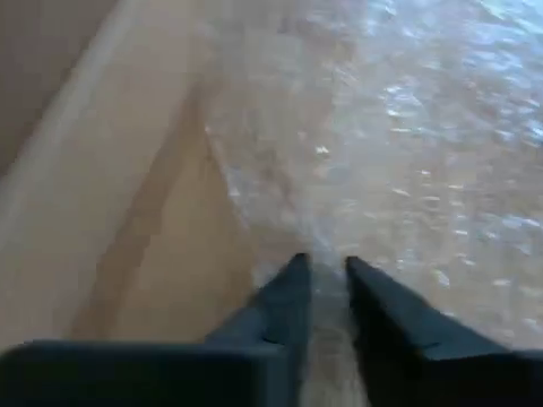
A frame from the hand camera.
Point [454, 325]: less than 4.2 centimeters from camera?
No
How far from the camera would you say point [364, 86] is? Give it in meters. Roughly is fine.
0.13 meters or so.
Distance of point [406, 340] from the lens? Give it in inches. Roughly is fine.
That's 2 inches.
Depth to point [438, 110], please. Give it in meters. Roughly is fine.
Depth: 0.13 meters.
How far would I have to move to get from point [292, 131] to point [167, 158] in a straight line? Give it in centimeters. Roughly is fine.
I get 4 centimeters.
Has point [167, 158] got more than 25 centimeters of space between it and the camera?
No
